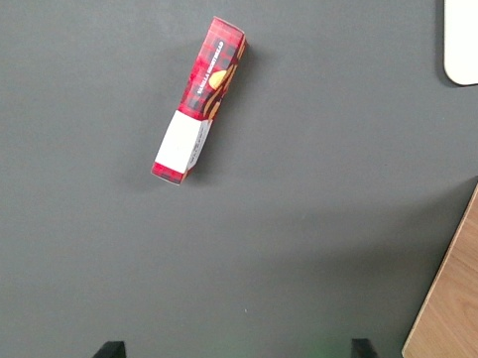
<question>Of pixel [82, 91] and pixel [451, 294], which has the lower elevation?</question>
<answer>It's pixel [82, 91].</answer>
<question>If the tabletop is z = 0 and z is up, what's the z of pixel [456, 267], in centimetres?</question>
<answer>Its height is 4.7 cm.</answer>
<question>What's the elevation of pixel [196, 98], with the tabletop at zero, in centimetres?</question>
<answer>It's 9.7 cm up.</answer>
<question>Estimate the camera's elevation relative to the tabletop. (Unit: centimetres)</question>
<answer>It's 60.2 cm up.</answer>
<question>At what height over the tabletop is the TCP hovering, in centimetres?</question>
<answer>The drop is 46.0 cm.</answer>
